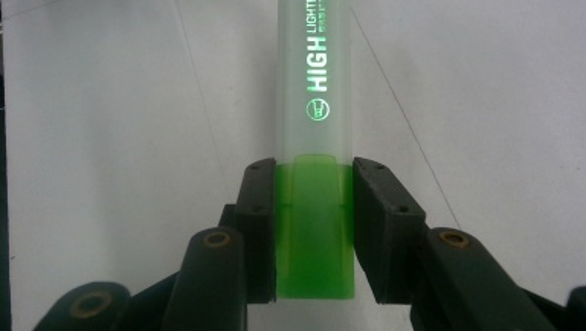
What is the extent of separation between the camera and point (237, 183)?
0.515 ft

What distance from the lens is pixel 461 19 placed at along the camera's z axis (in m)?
0.18

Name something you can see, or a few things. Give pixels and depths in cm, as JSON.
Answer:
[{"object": "barrel", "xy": [314, 235], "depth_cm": 8.2}]

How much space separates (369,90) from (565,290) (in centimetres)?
11.7

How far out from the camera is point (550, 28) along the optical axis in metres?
0.17

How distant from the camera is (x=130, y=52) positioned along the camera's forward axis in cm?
18.3

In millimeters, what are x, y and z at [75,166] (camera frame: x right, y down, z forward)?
(-110, 1, 164)

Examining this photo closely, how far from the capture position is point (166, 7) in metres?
0.19

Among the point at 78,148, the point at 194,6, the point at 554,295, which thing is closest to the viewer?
the point at 554,295

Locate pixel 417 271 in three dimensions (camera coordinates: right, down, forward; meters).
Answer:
(0.027, 0.023, 0.072)

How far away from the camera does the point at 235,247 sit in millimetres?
65

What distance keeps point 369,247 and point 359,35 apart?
13.3cm

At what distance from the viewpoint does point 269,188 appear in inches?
3.25

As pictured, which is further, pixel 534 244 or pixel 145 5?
pixel 145 5

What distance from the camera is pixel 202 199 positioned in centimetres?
15.6

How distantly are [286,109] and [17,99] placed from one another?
17.6 cm

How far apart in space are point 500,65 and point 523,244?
88 millimetres

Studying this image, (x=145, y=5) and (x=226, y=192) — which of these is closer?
(x=226, y=192)
